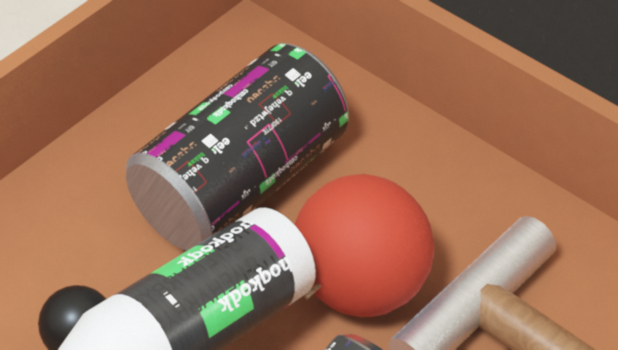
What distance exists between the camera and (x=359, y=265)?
0.733 m

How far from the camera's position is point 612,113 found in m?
0.783

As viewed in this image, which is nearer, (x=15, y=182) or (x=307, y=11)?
(x=15, y=182)

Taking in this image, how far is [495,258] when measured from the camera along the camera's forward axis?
0.776 m

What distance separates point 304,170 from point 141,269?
11.6 centimetres

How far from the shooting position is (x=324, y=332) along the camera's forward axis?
2.554ft

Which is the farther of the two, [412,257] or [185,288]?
[412,257]

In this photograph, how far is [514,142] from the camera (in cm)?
84.9

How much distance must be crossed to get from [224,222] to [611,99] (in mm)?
482

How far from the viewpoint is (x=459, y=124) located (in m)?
0.876

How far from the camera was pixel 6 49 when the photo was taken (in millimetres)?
1826

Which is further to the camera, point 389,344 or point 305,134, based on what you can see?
point 305,134

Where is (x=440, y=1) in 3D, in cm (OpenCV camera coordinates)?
(10.9, -14.3, 120.2)

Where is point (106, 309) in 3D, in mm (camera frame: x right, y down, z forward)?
(-94, 62, 675)

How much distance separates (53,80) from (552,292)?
1.015 feet

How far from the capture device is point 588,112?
78.9 cm

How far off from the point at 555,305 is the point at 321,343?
13.0 centimetres
